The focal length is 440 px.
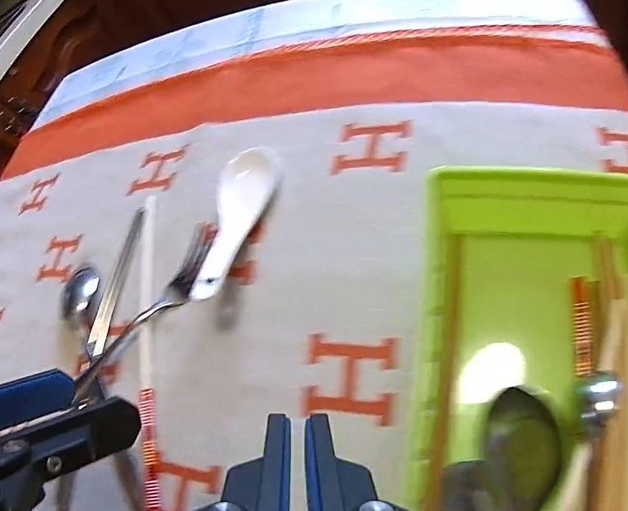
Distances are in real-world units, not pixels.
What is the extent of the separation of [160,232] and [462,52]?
10.54 inches

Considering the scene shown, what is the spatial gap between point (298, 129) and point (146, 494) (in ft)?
0.856

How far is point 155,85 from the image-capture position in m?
0.414

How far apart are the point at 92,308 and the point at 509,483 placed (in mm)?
287

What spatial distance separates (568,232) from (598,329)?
5.6 centimetres

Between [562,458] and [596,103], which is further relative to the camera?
[596,103]

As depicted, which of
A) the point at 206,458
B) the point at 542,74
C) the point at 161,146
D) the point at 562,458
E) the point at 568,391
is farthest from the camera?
the point at 161,146

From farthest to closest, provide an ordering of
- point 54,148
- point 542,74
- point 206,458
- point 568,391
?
point 54,148 → point 542,74 → point 206,458 → point 568,391

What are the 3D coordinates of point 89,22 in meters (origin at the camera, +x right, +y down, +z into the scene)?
(-0.448, -0.498, 0.730)

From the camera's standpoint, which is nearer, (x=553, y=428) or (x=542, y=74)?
(x=553, y=428)

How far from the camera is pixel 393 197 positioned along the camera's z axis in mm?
258

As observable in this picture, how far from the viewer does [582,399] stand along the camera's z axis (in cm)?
16.1

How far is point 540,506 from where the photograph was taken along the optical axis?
143mm

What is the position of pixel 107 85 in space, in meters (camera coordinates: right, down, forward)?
(-0.247, -0.216, 0.468)

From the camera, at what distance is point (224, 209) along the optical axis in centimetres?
28.1

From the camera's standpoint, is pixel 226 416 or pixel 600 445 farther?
pixel 226 416

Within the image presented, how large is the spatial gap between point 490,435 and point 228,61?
381 mm

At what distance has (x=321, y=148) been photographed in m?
0.294

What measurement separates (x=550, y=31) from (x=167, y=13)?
83.4 centimetres

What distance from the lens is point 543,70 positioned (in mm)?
275

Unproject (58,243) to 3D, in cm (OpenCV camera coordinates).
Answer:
(-22.6, -1.6, 34.4)

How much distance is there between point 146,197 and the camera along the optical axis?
12.93 inches

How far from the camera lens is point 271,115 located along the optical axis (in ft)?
1.074
